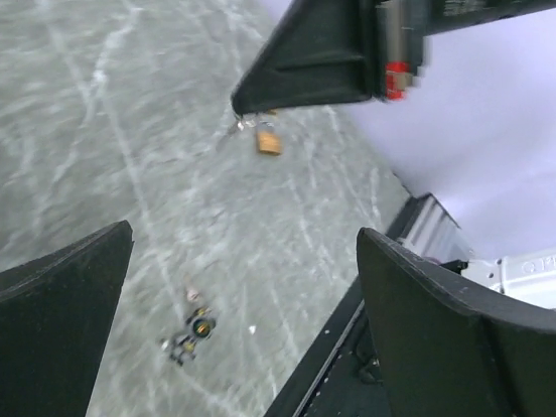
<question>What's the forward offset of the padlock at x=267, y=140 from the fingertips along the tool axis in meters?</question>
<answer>Estimated 0.35 m.</answer>
